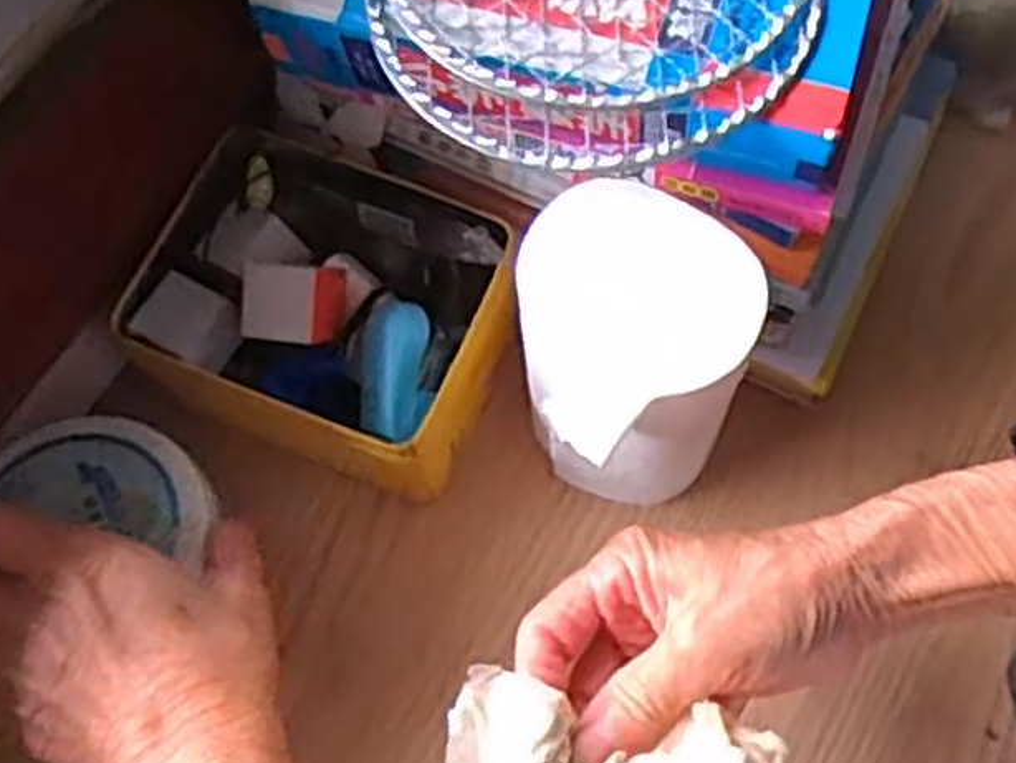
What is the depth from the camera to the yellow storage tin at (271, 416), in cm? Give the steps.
Edge pixels: (153, 241), (492, 379)
Real size parallel to the image plane: about 16.1 cm
Size in pixels = sqrt((492 - 153)^2 + (379 - 241)^2) = 366 px
Focal length: about 1090 px
Distance from the camera = focal length * real size / size in pixels = 1090 * 16.1 / 366 = 47.9 cm
